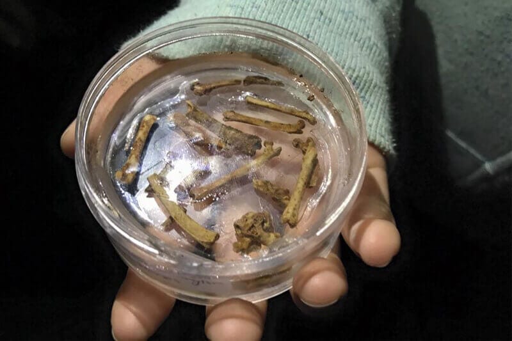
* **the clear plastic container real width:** 0.078 metres
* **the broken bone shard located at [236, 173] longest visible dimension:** 0.027 metres
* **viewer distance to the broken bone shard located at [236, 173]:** 0.233 metres
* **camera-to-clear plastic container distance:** 0.238 metres
